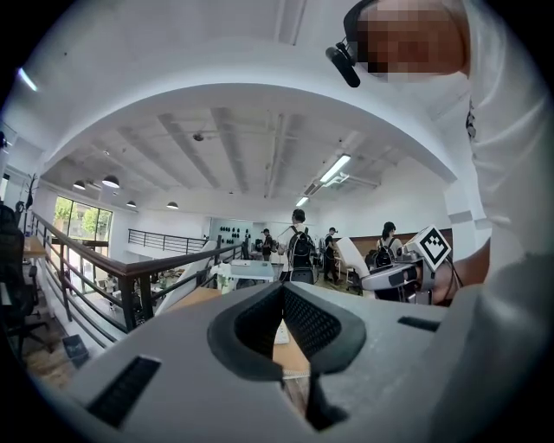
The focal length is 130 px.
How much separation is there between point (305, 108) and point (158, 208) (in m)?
7.988

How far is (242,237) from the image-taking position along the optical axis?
6481 mm

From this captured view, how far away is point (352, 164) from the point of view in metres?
2.968

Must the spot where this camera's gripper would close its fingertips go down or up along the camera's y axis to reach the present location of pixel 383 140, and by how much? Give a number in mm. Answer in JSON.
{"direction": "up", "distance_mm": 795}

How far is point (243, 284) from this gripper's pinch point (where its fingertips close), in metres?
3.547

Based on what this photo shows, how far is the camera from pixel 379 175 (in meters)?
2.975

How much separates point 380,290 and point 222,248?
7.622 feet

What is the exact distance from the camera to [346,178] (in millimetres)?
2891

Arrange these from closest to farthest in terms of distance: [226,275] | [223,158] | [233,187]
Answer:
[226,275]
[223,158]
[233,187]

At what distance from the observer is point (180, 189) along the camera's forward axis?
582.5cm

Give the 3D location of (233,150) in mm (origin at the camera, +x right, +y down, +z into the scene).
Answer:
(-1349, -2016, 3472)

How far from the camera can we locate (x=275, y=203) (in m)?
6.490

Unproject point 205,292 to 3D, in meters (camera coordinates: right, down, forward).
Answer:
(-0.609, 0.602, 0.918)

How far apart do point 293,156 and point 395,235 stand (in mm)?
3263

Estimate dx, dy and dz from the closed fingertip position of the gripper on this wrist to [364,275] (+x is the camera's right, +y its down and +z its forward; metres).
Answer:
(0.152, 0.052, 0.098)

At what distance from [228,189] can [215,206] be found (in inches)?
43.40

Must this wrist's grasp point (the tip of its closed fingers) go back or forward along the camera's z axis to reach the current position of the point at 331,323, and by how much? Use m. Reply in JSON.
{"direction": "back", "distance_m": 0.056}

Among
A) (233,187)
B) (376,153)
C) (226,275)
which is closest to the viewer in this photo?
(226,275)

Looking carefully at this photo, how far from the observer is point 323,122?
2.123m

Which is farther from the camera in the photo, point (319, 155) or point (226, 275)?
point (319, 155)

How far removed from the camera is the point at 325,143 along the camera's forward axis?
2592 millimetres

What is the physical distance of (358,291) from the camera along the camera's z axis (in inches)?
106.42

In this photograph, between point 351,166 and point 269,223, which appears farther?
point 269,223

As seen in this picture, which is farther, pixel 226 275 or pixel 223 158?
pixel 223 158

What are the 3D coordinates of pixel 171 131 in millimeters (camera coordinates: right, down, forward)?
(-2788, -2279, 2443)

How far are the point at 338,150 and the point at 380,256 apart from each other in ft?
7.989

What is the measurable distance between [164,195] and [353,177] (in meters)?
8.372
